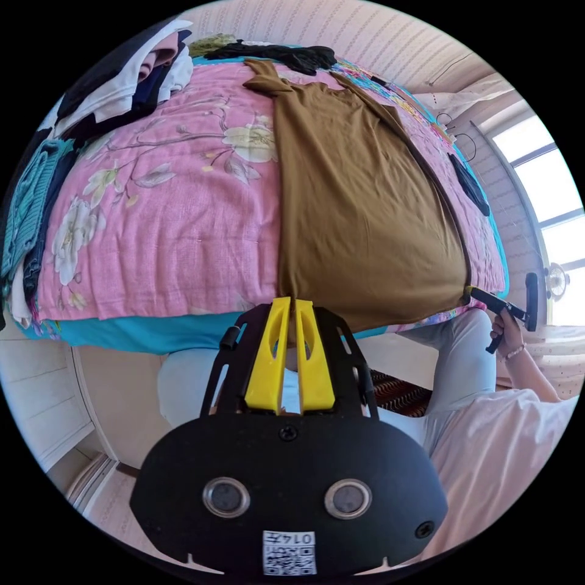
<question>How far does the camera sit from the point at (342, 197)?</question>
<answer>approximately 18.6 centimeters</answer>
<question>Please tell me the depth of the point at (425, 413) as seen from the camera.</question>
<answer>approximately 27.0 centimeters</answer>
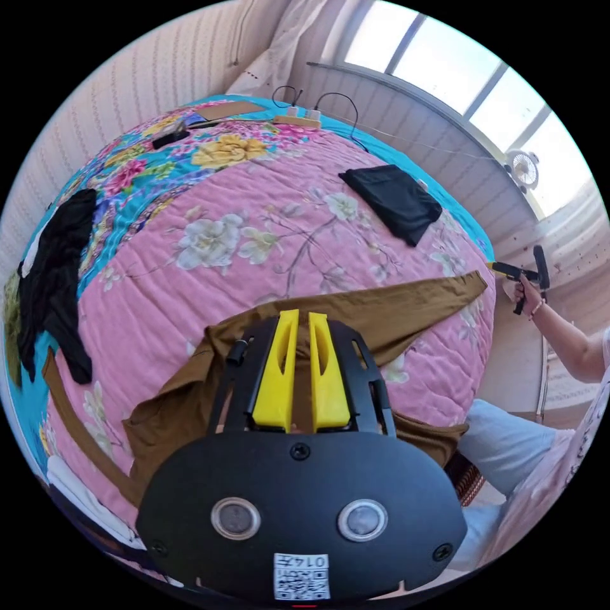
<question>How far does the camera sit from the point at (272, 246)?</question>
<answer>approximately 26.9 centimeters</answer>
<question>Please tell me the depth of the point at (457, 334) as seen from the camera.</question>
<answer>approximately 30.4 centimeters</answer>
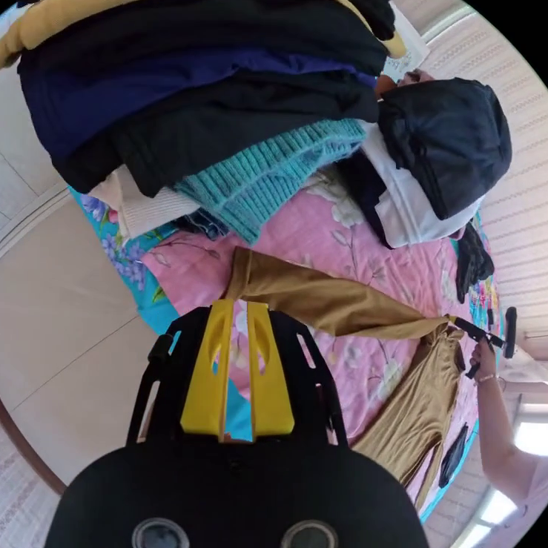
<question>How far does the camera sit from the point at (205, 186)?</question>
<answer>approximately 18.1 centimeters</answer>
<question>Please tell me the depth of the point at (405, 235) as seen from the camera.</question>
<answer>approximately 35.1 centimeters</answer>
